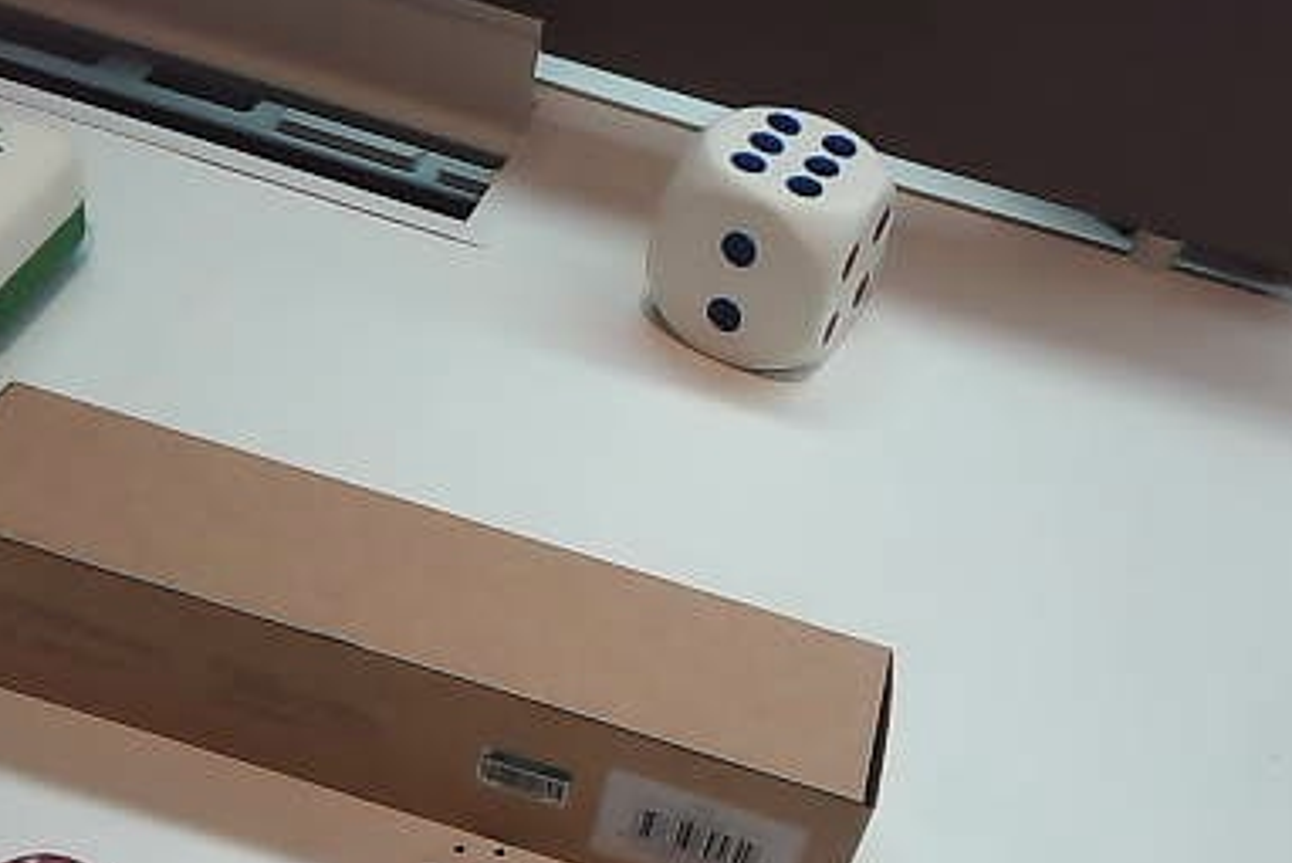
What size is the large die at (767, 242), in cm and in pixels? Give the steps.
True size ~ 11.0 cm
Edge pixels: (728, 361), (810, 114)
Size in pixels = sqrt((810 - 728)**2 + (361 - 114)**2) = 260 px
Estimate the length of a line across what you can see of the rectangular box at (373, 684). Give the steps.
True size ~ 9.0 cm
Edge pixels: (341, 787), (428, 510)
Size in pixels = sqrt((428 - 341)**2 + (787 - 510)**2) = 290 px
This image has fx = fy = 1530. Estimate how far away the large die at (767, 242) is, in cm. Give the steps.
Distance from the camera = focal length * true size / size in pixels = 1530 * 11.0 / 260 = 64.7 cm
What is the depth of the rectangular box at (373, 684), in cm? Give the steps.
Distance from the camera = focal length * true size / size in pixels = 1530 * 9.0 / 290 = 47.5 cm
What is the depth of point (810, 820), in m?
0.44
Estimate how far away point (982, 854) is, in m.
0.51
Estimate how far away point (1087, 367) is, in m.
0.71
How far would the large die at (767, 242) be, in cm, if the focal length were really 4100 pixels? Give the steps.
Distance from the camera = focal length * true size / size in pixels = 4100 * 11.0 / 260 = 173.5 cm
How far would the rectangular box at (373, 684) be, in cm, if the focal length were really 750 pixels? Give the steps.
Distance from the camera = focal length * true size / size in pixels = 750 * 9.0 / 290 = 23.3 cm
